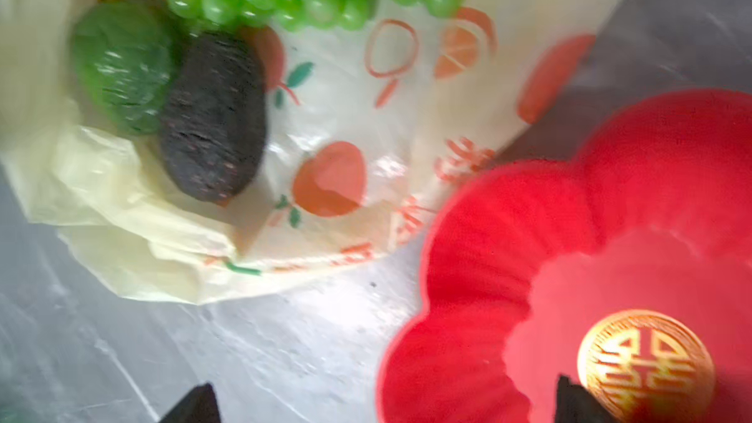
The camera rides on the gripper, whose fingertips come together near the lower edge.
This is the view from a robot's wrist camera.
| the thin crinkly bag seen at x=396, y=105 horizontal side vs hand | right |
| approach-axis distance from the gripper tips to the thin crinkly bag seen at x=396, y=105 | 16.2 centimeters |
